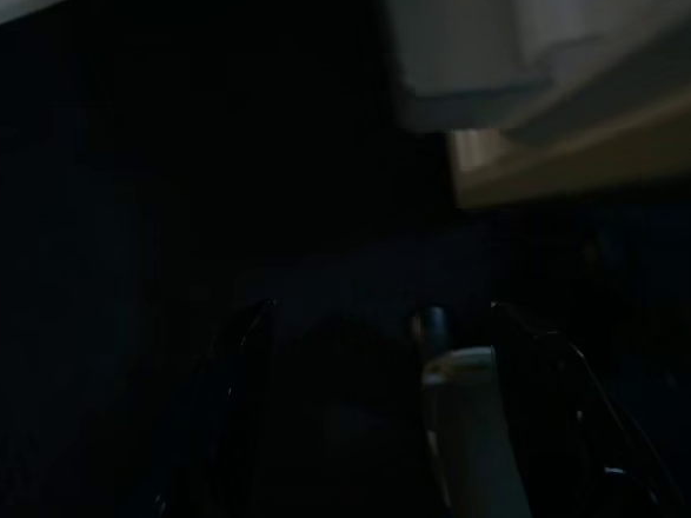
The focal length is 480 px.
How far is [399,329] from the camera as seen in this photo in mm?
651

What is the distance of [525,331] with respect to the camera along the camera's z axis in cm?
9.1

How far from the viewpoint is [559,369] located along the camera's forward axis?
80 millimetres

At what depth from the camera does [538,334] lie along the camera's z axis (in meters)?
0.088

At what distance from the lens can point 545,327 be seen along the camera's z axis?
0.090 meters

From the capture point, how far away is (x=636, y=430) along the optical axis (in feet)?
0.229
